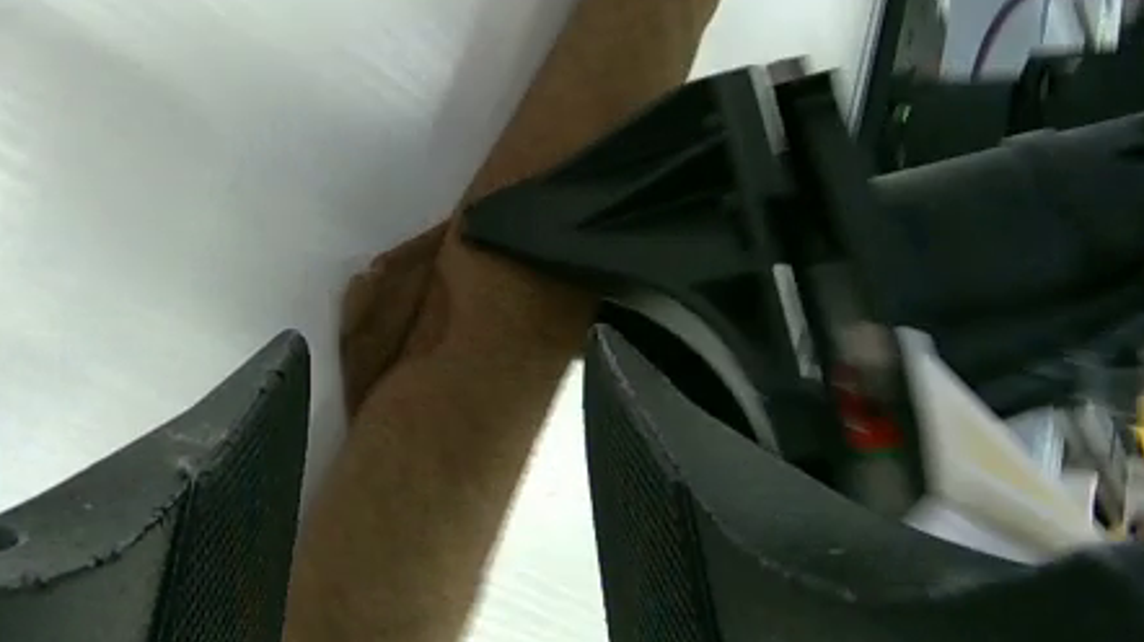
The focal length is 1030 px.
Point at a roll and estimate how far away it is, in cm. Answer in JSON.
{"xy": [601, 84], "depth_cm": 30.7}
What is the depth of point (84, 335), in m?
0.211
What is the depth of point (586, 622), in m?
0.356
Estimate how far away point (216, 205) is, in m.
0.236
